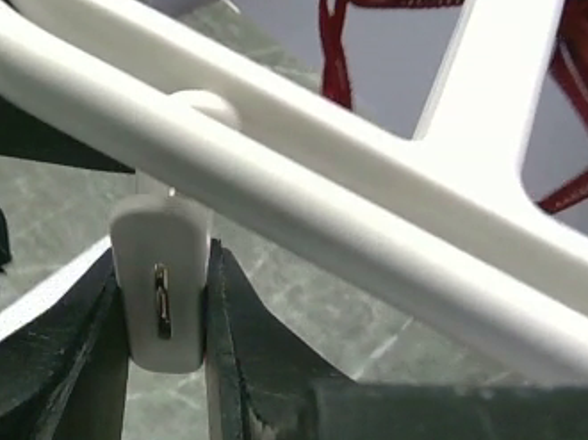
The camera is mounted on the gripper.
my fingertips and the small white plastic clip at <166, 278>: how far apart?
3.2 cm

